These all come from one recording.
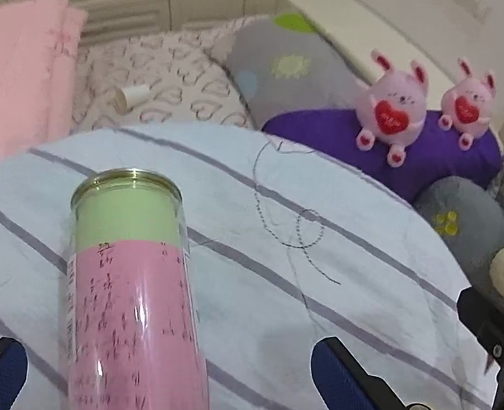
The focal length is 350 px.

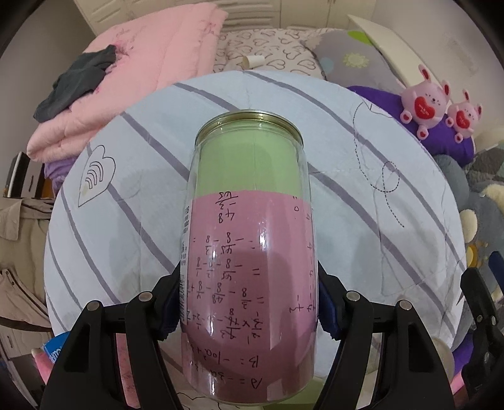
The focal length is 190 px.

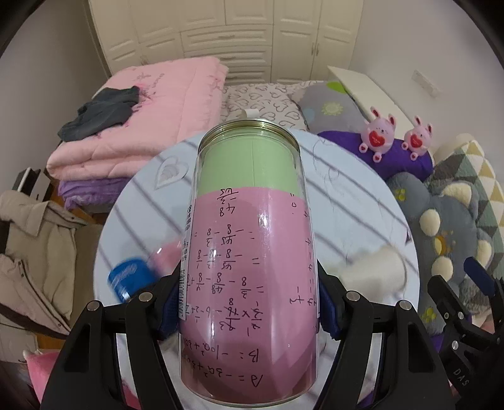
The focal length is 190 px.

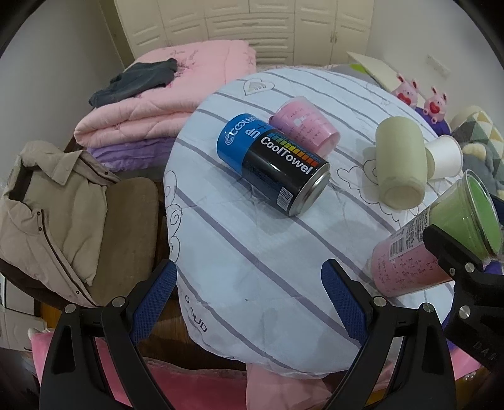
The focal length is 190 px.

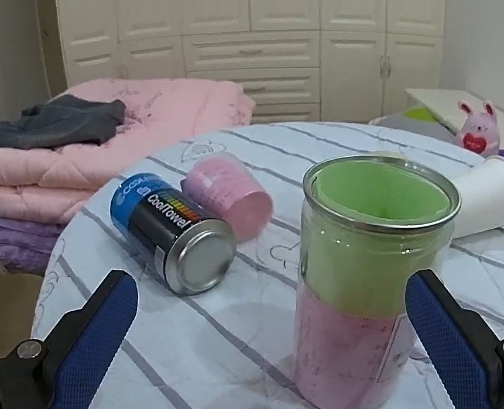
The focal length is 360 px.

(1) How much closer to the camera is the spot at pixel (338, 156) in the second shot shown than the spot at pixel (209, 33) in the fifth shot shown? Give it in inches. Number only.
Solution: 67.8
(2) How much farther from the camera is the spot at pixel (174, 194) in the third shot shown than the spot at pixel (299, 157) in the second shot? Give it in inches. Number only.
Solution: 8.1
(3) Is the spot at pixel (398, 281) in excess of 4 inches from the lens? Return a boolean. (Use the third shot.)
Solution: true
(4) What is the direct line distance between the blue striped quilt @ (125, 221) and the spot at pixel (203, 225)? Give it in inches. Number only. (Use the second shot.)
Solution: 4.3
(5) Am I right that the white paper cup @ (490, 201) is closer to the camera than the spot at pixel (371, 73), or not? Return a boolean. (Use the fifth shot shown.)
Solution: true
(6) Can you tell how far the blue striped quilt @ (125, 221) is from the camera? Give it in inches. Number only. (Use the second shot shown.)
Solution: 5.6
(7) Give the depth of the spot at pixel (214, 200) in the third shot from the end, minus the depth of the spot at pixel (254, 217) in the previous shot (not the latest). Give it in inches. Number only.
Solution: -4.7
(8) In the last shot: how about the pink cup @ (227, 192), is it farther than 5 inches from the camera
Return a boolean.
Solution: true
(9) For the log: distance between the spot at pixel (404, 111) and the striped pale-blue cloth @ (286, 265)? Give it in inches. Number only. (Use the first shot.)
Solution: 15.0
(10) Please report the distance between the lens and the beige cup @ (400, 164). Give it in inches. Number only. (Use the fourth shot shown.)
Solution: 6.2
